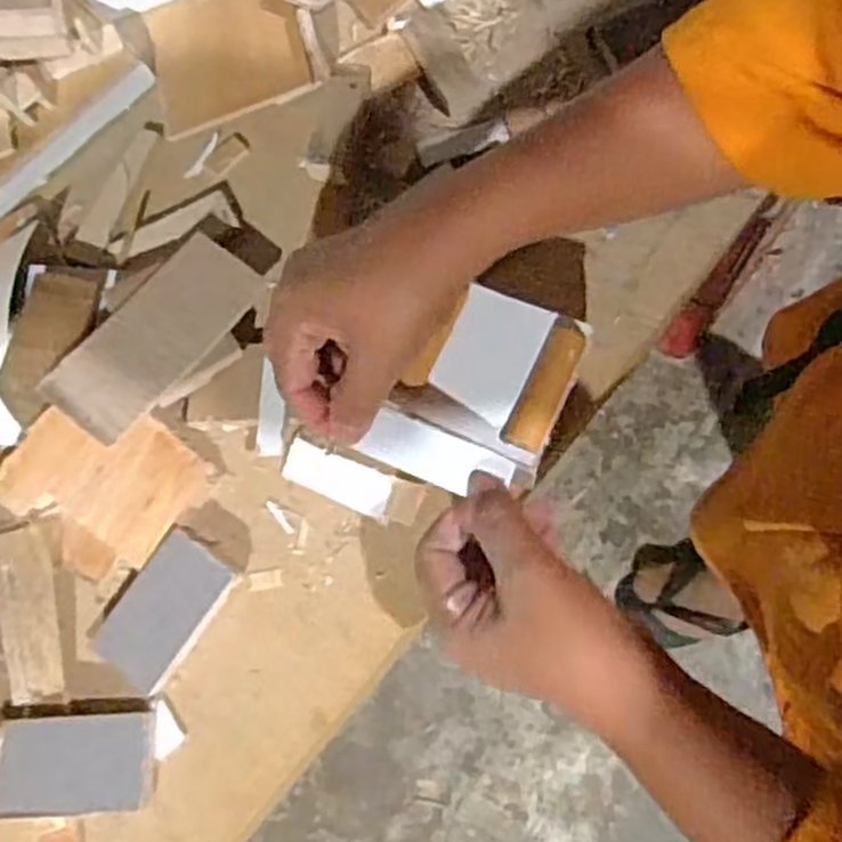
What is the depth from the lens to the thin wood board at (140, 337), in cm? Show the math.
Edge pixels: (75, 422), (243, 261)
Physical size across the view ≈ 13.1 cm
Size in the image = √((243 - 75)² + (422 - 261)²) = 233 px
Focal length ≈ 850 px
Distance from the camera = focal length × physical size / size in the image = 850 × 13.1 / 233 = 47.8 cm
